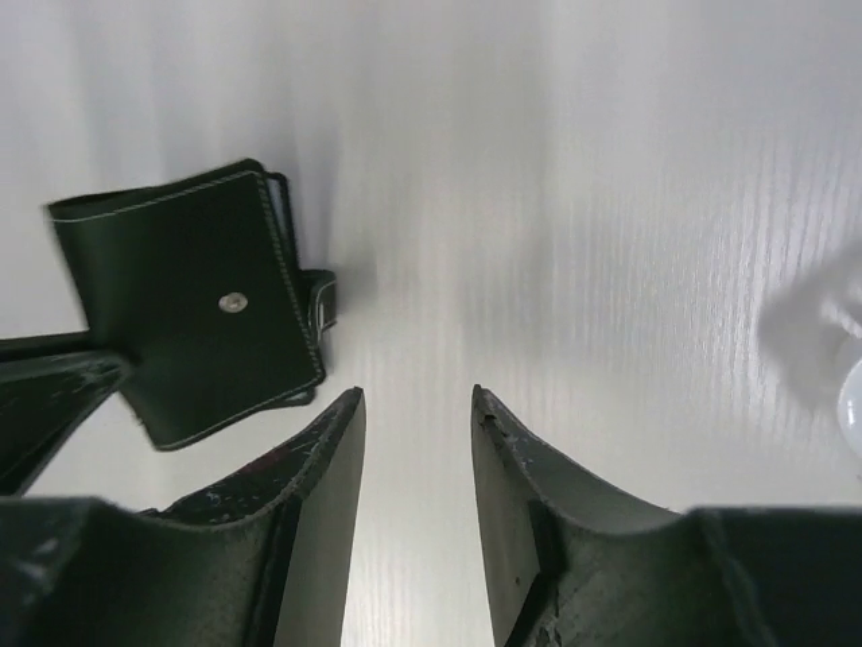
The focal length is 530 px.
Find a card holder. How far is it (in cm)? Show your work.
Location: (193, 286)
Edge pixels: (89, 334), (297, 265)
Span in pixels = √((297 - 89)² + (334 - 265)²) = 219 px
Physical span ≈ 7.5 cm
Distance from the camera = focal length · physical span / span in pixels = 530 · 7.5 / 219 = 18.2 cm
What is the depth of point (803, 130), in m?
0.160
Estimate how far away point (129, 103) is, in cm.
24.2
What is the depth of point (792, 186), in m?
0.165
